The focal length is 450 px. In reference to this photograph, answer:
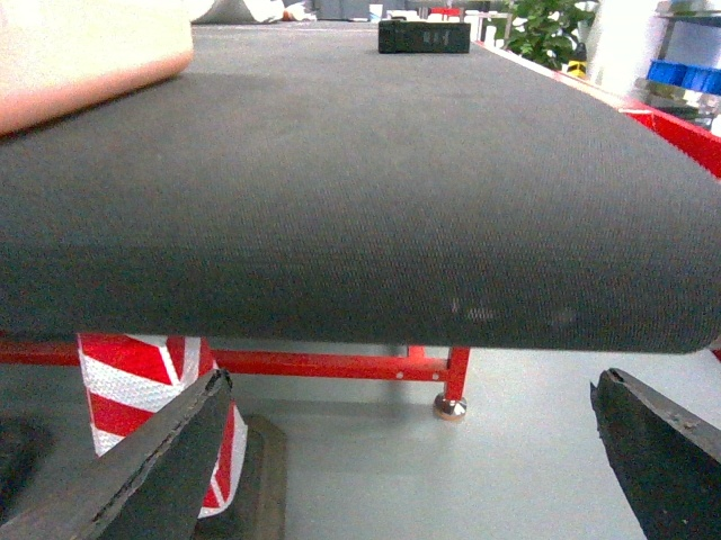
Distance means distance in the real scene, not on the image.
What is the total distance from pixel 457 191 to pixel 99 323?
0.579 feet

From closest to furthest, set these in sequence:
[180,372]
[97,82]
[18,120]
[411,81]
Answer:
[18,120] < [97,82] < [411,81] < [180,372]

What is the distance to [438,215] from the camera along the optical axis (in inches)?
7.34

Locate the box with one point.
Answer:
[79,56]

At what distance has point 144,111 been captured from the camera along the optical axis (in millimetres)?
308

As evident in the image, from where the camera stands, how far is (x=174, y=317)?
0.669 feet

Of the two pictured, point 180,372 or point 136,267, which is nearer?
point 136,267

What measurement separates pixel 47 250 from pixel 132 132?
111mm

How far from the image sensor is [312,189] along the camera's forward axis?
0.20 m

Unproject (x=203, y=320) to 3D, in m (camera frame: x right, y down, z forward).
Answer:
(-0.075, 0.018, 0.203)

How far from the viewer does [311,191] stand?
19.9 cm

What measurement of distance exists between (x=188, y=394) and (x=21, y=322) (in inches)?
7.14

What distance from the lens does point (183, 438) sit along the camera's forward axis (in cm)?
8.2

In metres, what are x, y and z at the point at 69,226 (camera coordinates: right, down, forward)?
(-0.128, -0.023, 0.191)

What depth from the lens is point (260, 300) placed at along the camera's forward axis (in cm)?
19.2

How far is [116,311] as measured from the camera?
203mm

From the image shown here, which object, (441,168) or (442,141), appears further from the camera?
(442,141)

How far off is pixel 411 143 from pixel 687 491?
0.21 meters
